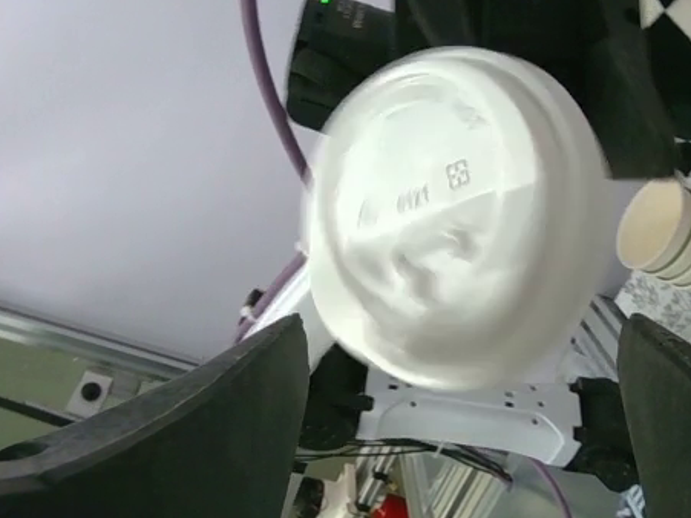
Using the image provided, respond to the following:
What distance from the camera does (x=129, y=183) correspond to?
827 mm

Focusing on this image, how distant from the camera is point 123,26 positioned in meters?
0.765

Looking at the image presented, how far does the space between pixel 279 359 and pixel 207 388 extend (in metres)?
0.028

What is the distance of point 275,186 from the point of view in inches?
32.47

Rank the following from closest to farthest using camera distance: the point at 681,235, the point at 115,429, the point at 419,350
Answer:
the point at 115,429 → the point at 419,350 → the point at 681,235

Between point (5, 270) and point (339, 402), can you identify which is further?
point (5, 270)

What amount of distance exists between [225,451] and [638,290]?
798mm

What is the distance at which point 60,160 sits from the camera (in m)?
0.819

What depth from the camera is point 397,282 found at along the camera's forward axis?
163 mm

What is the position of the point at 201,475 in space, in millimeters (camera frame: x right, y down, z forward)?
(-19, 29, 95)

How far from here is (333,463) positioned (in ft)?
5.432

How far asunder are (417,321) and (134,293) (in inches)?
30.23

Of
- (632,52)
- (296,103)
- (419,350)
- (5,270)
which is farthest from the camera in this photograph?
(5,270)

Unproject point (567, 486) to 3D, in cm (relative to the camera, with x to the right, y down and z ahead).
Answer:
(27.8, 28.6, 80.0)

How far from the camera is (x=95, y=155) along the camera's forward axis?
0.817 m

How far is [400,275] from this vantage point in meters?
0.163

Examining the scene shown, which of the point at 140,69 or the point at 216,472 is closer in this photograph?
the point at 216,472

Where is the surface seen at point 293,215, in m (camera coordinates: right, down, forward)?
(-0.060, -0.054, 0.837)

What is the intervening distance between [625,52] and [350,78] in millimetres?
149

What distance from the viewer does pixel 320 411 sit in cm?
54.7

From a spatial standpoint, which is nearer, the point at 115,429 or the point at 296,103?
the point at 115,429

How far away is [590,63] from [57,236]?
29.33 inches

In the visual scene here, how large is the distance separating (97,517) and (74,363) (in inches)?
37.19
